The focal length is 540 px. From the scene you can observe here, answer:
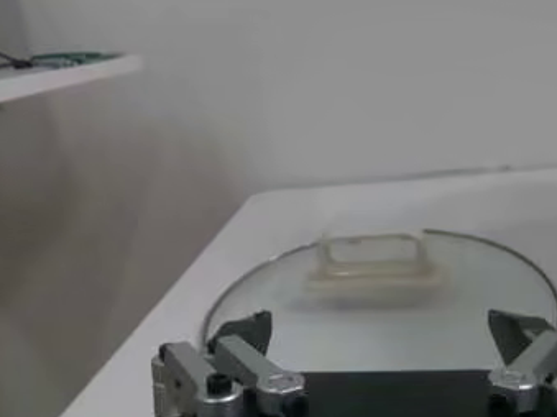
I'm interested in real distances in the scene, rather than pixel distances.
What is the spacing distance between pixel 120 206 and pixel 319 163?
329 millimetres

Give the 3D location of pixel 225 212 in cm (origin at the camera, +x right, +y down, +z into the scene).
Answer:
(-7.6, 0.6, 84.2)

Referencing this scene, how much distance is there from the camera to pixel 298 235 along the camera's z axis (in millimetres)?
619

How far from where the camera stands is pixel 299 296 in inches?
18.88

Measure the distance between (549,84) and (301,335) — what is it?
477 mm

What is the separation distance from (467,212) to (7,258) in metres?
0.78

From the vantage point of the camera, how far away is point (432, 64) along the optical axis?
0.68 metres

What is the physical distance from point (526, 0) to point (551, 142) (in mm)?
185

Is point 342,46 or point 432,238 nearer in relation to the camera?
point 432,238

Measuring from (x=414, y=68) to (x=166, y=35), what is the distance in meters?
0.35

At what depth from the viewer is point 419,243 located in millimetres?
409

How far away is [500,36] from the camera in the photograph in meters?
0.65

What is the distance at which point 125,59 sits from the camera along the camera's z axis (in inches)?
25.10

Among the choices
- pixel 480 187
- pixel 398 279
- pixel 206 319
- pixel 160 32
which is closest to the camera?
pixel 398 279

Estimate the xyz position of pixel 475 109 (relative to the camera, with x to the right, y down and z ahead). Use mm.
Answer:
(263, -132, 687)

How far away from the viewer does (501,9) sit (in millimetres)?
635

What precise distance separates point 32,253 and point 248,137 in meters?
0.44

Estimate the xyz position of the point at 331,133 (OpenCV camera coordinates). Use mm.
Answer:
(76, -105, 753)

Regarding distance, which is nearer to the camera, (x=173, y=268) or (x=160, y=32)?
(x=160, y=32)

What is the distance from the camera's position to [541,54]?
64.1cm

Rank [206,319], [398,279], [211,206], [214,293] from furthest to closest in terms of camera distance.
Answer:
[211,206], [214,293], [206,319], [398,279]

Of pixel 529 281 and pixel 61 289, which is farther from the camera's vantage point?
pixel 61 289

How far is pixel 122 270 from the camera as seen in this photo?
929 mm
